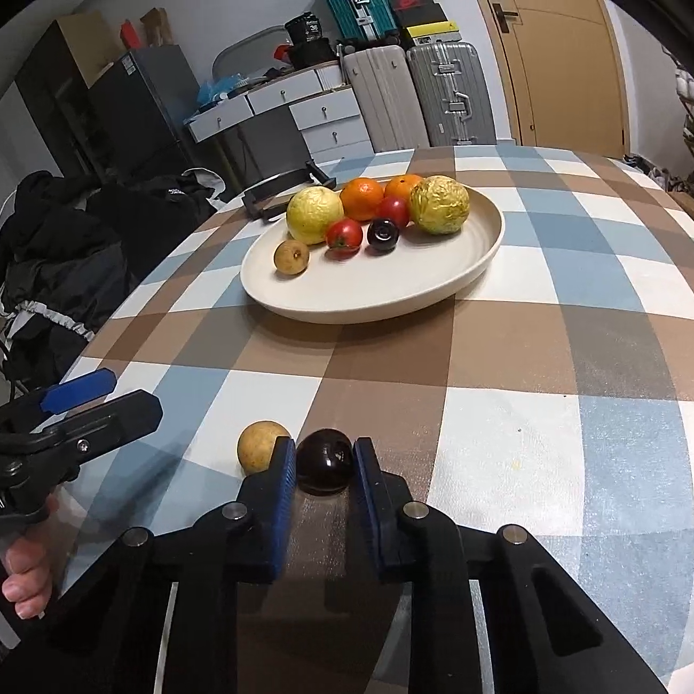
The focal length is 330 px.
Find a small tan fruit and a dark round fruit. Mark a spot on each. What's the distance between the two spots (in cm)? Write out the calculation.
Small tan fruit: at (260, 446), depth ≈ 13.1 cm
Dark round fruit: at (324, 467), depth ≈ 11.8 cm
Offset in the image plane ≈ 2.7 cm
Depth offset = 13.1 - 11.8 = 1.3 cm
Total distance = sqrt(offset in the image plane^2 + depth offset^2) = sqrt(2.7^2 + 1.3^2) = 3.0 cm
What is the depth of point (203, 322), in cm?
25.7
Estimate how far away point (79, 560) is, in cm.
13.9
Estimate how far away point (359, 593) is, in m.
0.10
